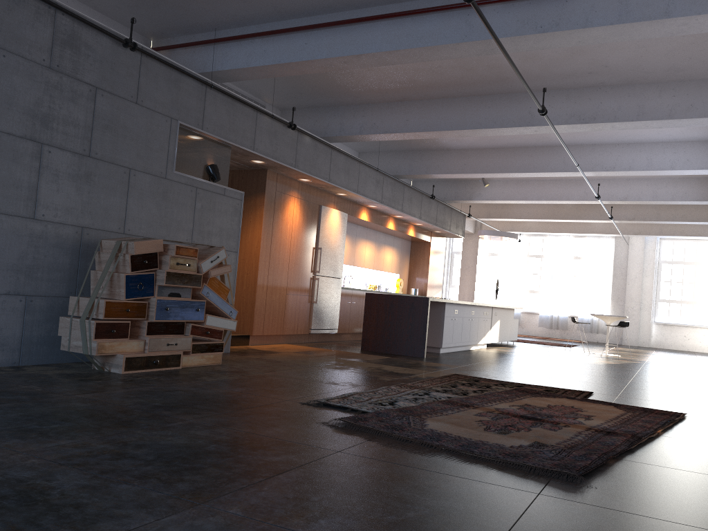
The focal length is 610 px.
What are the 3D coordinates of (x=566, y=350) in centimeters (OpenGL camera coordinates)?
(452, -174, -1482)

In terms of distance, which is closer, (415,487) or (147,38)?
(415,487)

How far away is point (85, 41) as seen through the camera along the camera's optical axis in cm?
592

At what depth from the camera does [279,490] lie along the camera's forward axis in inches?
105

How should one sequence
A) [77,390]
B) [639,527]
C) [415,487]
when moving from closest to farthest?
[639,527] < [415,487] < [77,390]

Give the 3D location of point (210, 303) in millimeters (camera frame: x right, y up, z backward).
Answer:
(-1851, -265, -6684)

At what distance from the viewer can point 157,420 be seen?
150 inches

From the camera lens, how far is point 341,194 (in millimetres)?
11161

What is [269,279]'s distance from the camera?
9610mm

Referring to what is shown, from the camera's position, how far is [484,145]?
11725 millimetres

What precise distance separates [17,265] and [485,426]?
4280 mm

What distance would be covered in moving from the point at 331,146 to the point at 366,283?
496cm

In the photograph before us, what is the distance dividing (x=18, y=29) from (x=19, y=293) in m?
2.31

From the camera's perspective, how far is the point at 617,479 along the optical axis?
330cm

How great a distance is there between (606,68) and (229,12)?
4.59 metres

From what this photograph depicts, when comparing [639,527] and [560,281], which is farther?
[560,281]

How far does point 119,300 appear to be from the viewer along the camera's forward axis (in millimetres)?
5651

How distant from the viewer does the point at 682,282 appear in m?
20.8

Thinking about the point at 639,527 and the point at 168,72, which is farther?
the point at 168,72

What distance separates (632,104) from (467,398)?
16.1ft

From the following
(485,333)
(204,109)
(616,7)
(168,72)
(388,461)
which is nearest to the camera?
(388,461)

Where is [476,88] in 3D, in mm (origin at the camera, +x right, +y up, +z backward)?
(1374, 2707, -8721)

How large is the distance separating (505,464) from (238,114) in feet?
20.2
